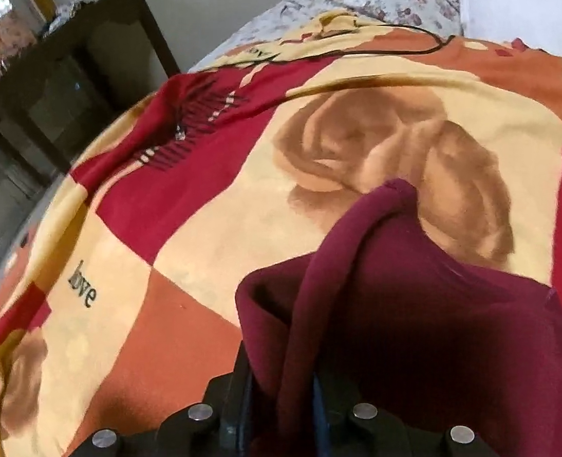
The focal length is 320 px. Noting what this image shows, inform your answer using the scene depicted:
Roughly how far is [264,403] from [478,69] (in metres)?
0.316

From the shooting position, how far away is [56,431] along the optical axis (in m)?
0.171

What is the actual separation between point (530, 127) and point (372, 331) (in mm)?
230

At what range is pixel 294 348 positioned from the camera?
0.097 meters

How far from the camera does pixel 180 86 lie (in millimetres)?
379

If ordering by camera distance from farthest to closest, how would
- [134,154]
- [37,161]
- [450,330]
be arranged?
[37,161] → [134,154] → [450,330]

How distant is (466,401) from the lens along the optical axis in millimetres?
106

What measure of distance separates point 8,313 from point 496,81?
497mm

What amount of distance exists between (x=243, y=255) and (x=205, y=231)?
0.126 feet

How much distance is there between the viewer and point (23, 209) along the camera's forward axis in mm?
1608

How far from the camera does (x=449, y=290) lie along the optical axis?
0.126 m

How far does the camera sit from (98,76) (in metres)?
1.789

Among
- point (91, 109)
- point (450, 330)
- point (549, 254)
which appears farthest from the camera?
point (91, 109)

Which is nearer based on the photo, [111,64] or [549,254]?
[549,254]

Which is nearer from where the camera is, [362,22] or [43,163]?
[362,22]

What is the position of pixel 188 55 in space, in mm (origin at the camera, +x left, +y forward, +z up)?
(466, 1426, 911)

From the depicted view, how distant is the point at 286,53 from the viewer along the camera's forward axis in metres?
0.374

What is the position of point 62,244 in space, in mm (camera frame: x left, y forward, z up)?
(216, 262, -9)

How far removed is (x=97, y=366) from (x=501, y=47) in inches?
20.63

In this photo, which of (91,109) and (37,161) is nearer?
(37,161)

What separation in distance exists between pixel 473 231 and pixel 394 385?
120 millimetres

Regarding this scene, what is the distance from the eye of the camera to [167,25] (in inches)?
50.79

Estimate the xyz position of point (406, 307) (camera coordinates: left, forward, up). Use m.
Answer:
(-0.052, 0.122, -0.032)
